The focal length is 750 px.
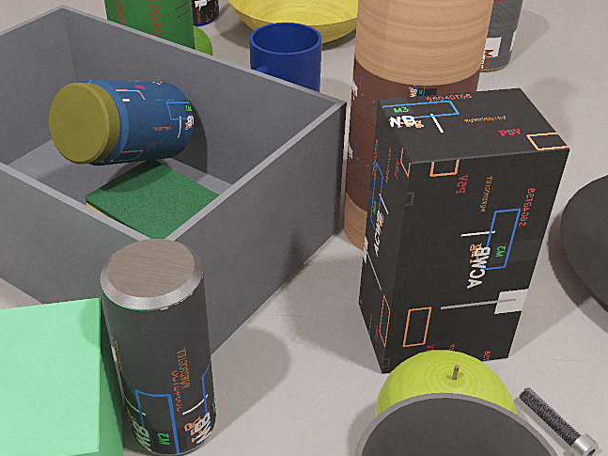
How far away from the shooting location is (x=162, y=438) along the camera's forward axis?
17.12 inches

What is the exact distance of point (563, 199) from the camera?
2.153 ft

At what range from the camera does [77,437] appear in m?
0.351

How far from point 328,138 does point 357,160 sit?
0.101 feet

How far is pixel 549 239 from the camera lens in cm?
61.5

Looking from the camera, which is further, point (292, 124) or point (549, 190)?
point (292, 124)

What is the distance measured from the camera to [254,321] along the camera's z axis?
0.538 m

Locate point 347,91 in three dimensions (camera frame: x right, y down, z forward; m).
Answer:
(0.046, -0.145, 0.795)

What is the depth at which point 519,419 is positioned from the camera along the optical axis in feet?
1.114

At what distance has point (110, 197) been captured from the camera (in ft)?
1.926

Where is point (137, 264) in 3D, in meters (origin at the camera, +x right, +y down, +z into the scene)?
(-0.086, 0.019, 0.384)

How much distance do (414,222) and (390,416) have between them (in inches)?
4.77

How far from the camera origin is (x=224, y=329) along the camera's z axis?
0.514 meters

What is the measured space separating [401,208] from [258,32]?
0.329 m

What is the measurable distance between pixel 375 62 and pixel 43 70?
1.098 feet

